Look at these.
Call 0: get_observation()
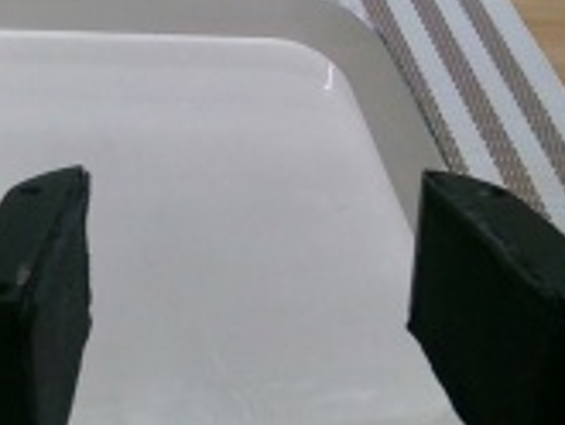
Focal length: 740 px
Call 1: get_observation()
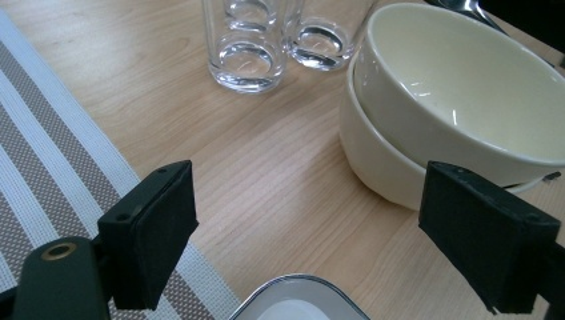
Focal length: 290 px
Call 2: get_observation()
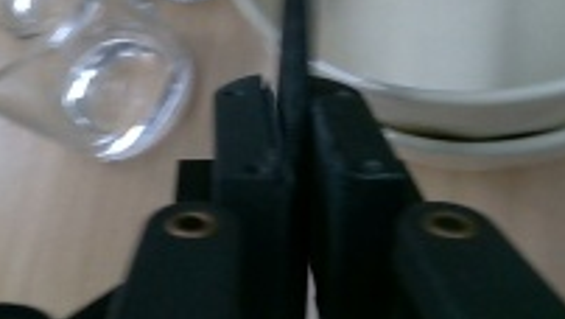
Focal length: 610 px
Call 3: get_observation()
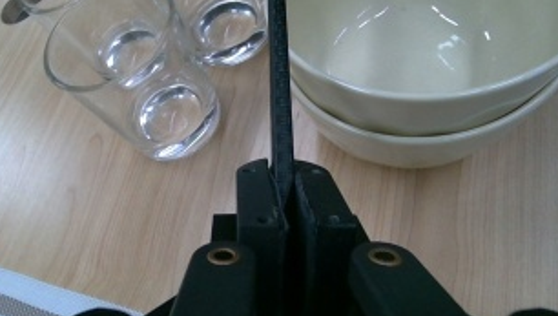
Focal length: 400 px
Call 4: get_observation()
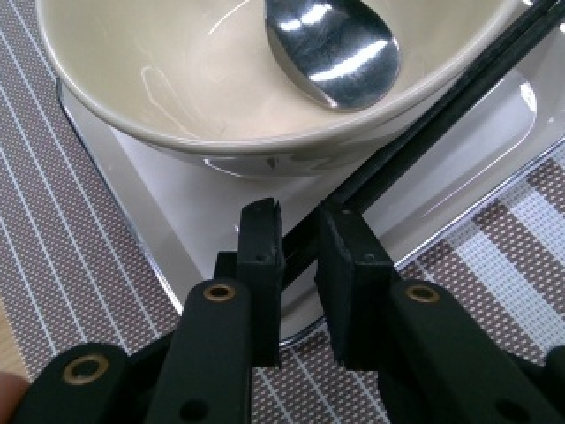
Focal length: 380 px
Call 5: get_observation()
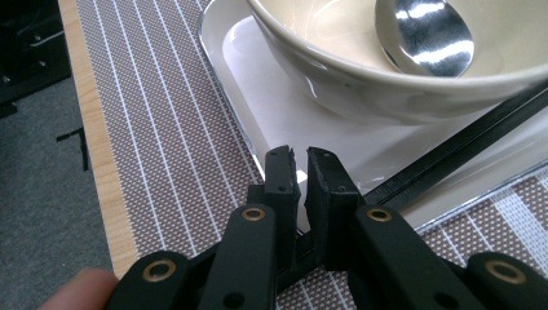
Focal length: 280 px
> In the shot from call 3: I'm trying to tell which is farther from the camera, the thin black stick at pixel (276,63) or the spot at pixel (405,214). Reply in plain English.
The spot at pixel (405,214), by depth.
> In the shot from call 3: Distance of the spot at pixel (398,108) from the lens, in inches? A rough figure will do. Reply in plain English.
About 5in.
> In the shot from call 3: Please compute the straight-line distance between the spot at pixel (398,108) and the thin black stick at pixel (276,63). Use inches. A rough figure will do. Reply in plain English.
The distance is about 2in.
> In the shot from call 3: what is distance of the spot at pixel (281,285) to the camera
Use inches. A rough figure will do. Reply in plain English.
Somewhere near 3in.
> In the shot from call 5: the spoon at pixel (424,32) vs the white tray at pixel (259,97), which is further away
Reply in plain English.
The white tray sits farther back.
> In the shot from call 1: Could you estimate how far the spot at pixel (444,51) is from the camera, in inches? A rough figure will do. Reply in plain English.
The camera is 8in from the spot at pixel (444,51).
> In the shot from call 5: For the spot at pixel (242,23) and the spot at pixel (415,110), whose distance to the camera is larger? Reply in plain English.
The spot at pixel (242,23) is further.
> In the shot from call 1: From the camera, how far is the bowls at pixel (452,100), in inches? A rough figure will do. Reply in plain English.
It's about 8in away.
